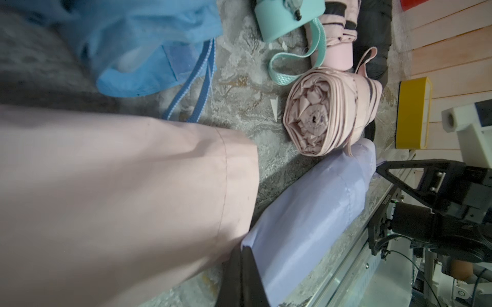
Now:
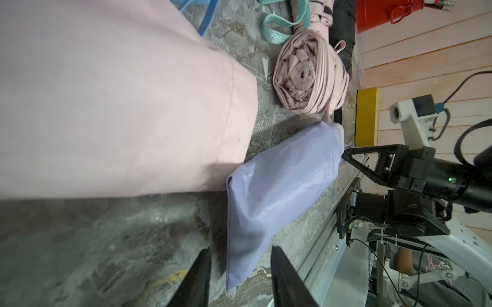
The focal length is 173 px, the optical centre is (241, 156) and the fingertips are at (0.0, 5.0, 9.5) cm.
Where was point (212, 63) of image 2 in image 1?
[202, 169]
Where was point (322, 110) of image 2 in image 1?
[342, 146]
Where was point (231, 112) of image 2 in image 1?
[226, 203]
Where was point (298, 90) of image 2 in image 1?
[311, 134]
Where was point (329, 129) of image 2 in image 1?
[351, 161]
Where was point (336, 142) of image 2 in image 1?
[360, 172]
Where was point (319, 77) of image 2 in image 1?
[333, 123]
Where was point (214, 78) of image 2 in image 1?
[204, 184]
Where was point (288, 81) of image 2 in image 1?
[300, 123]
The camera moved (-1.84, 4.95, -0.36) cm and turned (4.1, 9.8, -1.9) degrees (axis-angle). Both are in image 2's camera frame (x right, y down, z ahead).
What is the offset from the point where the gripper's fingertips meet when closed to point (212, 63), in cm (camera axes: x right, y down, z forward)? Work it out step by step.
Same point in image 1: (202, 169)
Lens distortion: small
Without the rotation = (202, 169) rotated by (-4.1, -9.8, 1.9) degrees = (168, 181)
Shift in y = 181 - 63 = 118 px
Pixels from centre = 181 - 156 = 25 px
Depth = (focal length · move down - pixels from centre · move ahead) / shift = (173 · 4.95 - 25 · (-0.36)) / 118 = (856.35 - (-9)) / 118 = 865.35 / 118 = 7.3 cm
Right of the camera ≈ -1.2 cm
Down from the camera ≈ -3.7 cm
From the fingertips = (right, down, depth) - fingertips = (-1.2, -3.7, 7.3) - (0.0, 5.0, 9.5) = (-1.2, -8.7, -2.2) cm
Is that point where the fingertips would close? no
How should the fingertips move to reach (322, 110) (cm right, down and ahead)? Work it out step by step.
Same point in image 1: (342, 146)
Lens distortion: small
Without the rotation = (342, 146) rotated by (-4.1, -9.8, 1.9) degrees = (306, 161)
Shift in y = 161 - 110 = 51 px
Pixels from centre = 161 - 156 = 5 px
Depth = (focal length · move down - pixels from centre · move ahead) / shift = (173 · 4.95 - 5 · (-0.36)) / 51 = (856.35 - (-1.8)) / 51 = 858.15 / 51 = 16.8 cm
Right of the camera ≈ 7.9 cm
Down from the camera ≈ -4.3 cm
From the fingertips = (right, down, depth) - fingertips = (7.9, -4.3, 16.8) - (0.0, 5.0, 9.5) = (7.9, -9.3, 7.3) cm
Is that point where the fingertips would close? no
